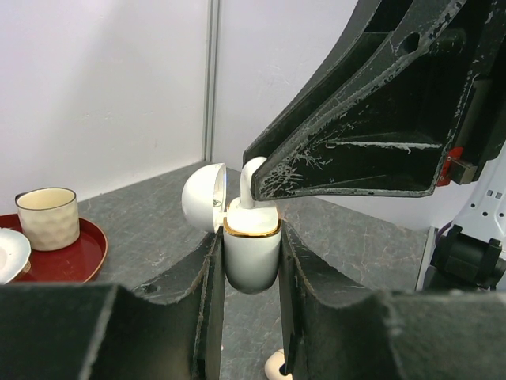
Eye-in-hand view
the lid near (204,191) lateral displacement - 0.021 m left
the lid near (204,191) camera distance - 0.130 m
